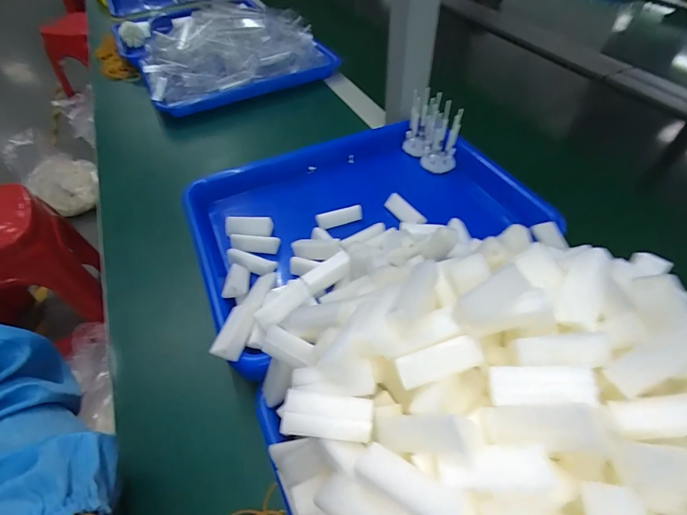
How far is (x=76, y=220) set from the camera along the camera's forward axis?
1563 millimetres

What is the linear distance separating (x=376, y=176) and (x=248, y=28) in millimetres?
442

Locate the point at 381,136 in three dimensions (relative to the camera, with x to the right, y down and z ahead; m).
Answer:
(0.049, -0.154, 0.473)

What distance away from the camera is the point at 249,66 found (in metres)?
0.656

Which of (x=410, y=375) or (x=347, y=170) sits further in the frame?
(x=347, y=170)

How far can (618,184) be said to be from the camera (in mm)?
1224

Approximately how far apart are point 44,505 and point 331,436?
0.537 feet

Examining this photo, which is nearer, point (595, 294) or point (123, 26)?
point (595, 294)

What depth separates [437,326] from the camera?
0.663 feet

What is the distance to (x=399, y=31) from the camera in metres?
0.428

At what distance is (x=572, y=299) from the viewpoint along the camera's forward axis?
0.712 feet

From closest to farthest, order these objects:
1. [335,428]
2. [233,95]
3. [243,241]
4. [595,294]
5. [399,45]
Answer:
[335,428] < [595,294] < [243,241] < [399,45] < [233,95]

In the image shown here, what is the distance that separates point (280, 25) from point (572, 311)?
76.7 centimetres

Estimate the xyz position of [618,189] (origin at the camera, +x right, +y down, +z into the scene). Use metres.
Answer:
(0.912, -0.224, 1.228)

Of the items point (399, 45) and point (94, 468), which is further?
point (399, 45)

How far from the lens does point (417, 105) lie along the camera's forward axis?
1.455 feet

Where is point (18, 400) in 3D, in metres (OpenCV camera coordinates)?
(-0.226, 0.099, 0.257)

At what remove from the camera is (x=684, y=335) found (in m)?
0.165

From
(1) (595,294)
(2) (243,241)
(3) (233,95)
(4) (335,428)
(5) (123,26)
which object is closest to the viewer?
(4) (335,428)

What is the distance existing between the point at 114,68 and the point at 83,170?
1175 mm

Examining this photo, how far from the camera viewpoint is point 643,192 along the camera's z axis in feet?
3.916

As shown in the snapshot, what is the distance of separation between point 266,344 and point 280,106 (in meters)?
0.531

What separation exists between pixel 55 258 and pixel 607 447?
1220mm
